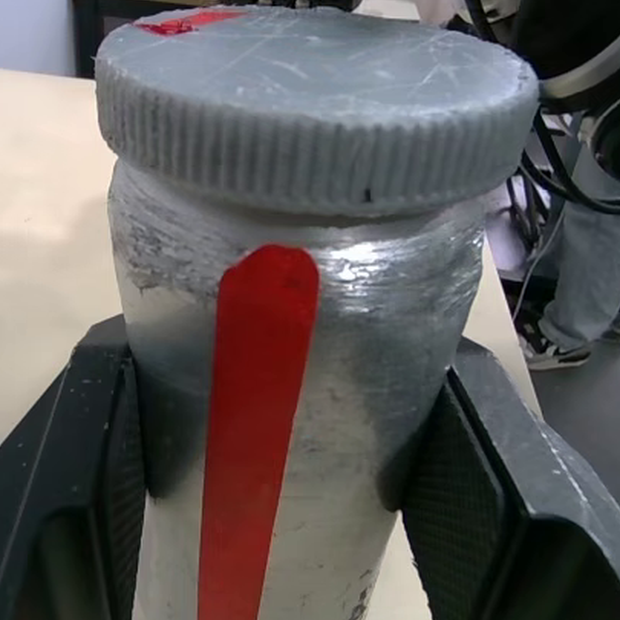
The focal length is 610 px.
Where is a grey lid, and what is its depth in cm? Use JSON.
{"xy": [270, 107], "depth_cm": 5.3}
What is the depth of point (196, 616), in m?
0.086
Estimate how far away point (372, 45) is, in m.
0.070
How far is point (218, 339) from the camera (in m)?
0.062
